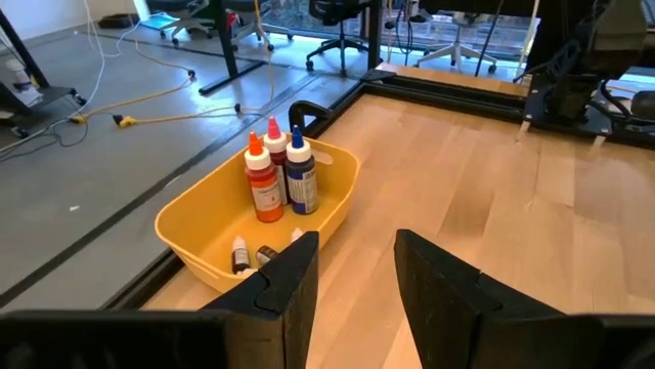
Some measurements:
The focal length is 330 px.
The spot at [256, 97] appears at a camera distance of 269.7 centimetres.
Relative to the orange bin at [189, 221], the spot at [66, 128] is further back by 209.0 centimetres.
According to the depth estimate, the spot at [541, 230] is 39.3 centimetres from the camera.
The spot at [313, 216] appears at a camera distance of 42.6 centimetres.
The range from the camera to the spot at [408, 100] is 65.4 centimetres.
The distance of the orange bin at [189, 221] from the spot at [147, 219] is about 152.9 centimetres.
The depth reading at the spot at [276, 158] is 39.8 centimetres.
